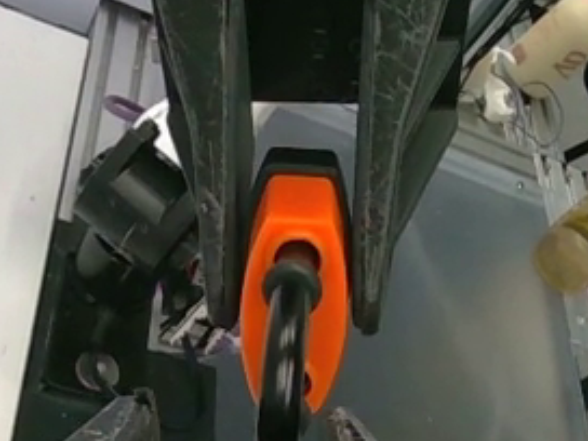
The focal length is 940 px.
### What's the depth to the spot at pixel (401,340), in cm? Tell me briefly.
From where the picture was taken, the spot at pixel (401,340) is about 81.0 centimetres away.

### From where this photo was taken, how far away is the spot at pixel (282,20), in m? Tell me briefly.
The spot at pixel (282,20) is at a depth of 0.238 metres.

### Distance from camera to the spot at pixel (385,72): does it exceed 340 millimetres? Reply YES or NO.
NO.

